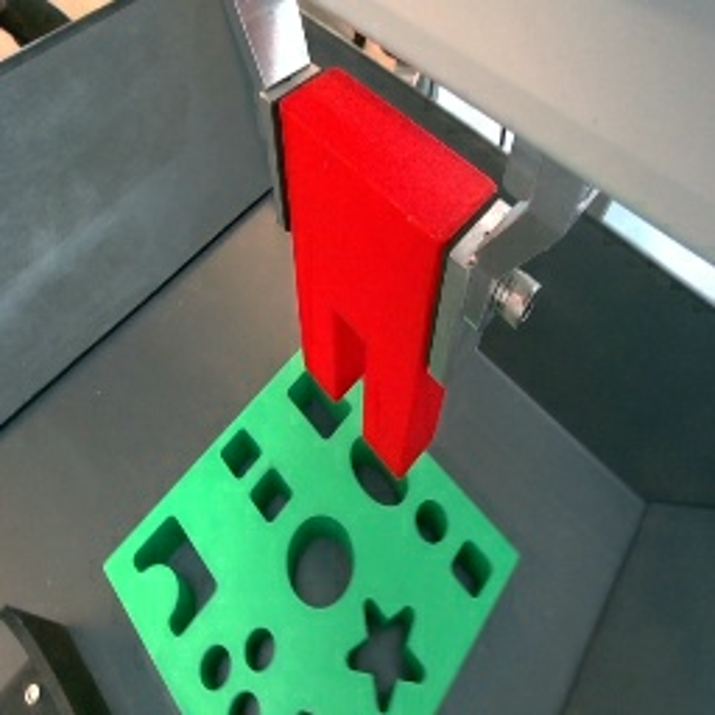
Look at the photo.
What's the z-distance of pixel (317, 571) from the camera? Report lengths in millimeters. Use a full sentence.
Pixel (317, 571) lies at roughly 379 millimeters from the camera.

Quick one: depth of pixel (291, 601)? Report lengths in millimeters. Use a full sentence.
The estimated depth of pixel (291, 601) from the camera is 323 millimeters.

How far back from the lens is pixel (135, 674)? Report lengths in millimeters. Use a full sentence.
From the lens, pixel (135, 674) is about 345 millimeters away.

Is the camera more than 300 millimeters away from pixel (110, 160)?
yes

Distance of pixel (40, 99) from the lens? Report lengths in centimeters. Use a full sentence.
Measured from the camera, pixel (40, 99) is 44 centimeters away.

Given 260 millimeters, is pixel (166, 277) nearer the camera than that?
no

